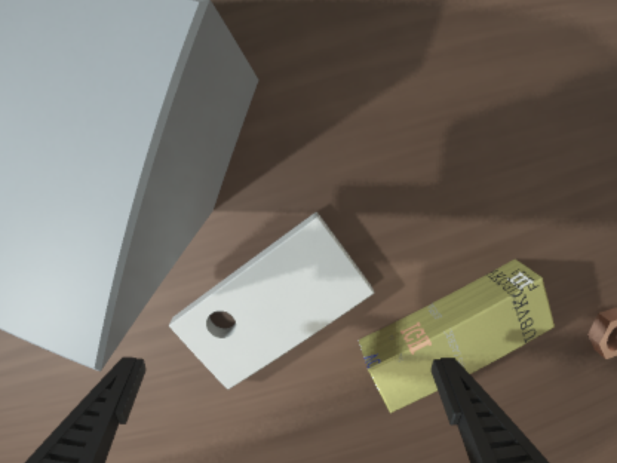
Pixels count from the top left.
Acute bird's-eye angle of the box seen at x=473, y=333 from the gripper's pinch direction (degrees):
28
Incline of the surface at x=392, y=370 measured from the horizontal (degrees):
1
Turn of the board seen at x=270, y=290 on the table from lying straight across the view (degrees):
36
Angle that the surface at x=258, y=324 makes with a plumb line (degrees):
90
